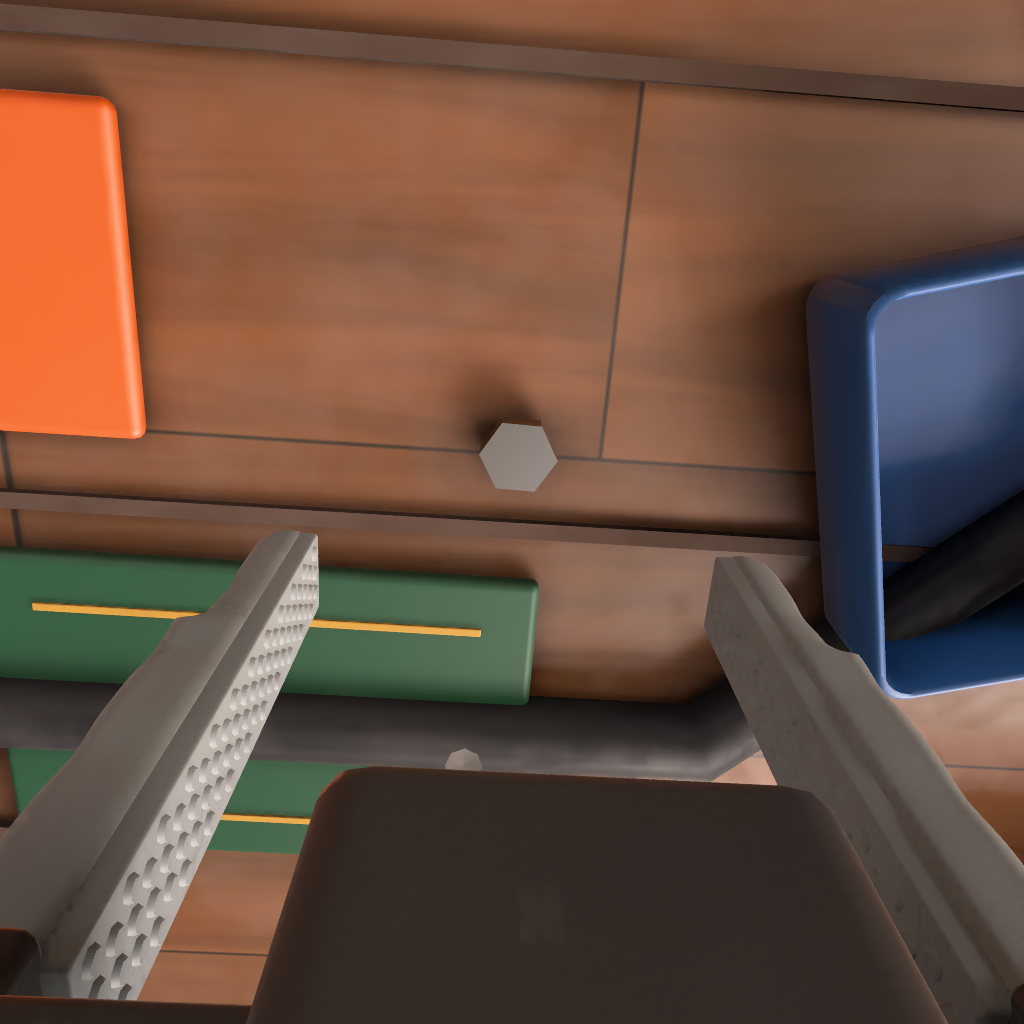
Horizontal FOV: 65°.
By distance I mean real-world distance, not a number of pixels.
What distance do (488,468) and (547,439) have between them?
0.022m

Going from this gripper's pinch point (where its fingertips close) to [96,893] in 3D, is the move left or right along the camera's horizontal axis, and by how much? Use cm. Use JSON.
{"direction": "left", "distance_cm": 4.1}

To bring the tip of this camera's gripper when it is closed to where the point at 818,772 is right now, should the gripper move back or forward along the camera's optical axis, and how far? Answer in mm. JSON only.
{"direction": "back", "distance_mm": 58}

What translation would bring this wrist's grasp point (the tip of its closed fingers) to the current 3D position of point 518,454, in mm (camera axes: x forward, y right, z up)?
(99, 1, 33)

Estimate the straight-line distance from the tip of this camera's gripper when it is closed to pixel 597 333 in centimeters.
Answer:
12.5

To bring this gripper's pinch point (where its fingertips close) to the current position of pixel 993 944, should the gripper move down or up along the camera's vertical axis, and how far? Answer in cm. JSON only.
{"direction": "down", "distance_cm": 2.7}

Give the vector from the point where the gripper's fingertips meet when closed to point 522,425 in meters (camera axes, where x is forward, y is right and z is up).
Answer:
(0.096, 0.003, 0.042)

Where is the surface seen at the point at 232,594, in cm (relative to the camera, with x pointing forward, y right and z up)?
(13.6, -4.7, -1.4)

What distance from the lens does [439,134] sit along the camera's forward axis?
0.799 feet

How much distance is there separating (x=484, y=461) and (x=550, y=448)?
22 mm

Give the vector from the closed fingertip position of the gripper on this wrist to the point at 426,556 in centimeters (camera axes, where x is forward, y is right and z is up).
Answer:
(12.5, -3.2, -0.2)

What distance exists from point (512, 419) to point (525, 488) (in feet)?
0.077

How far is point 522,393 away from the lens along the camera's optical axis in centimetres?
27.2

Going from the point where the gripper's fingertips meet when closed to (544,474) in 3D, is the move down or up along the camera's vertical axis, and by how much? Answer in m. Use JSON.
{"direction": "up", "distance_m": 0.027}

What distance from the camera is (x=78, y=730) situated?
29.4cm

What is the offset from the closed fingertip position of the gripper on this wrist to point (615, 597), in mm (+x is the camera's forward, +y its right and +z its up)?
(132, 38, -17)

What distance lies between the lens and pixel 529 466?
269mm

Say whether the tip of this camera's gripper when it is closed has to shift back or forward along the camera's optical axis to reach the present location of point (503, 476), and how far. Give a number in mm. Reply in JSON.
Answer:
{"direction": "forward", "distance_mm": 102}

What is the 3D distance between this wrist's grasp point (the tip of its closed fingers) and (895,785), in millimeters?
85

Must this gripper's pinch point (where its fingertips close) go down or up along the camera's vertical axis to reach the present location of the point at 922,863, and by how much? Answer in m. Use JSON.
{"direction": "down", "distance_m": 0.024}
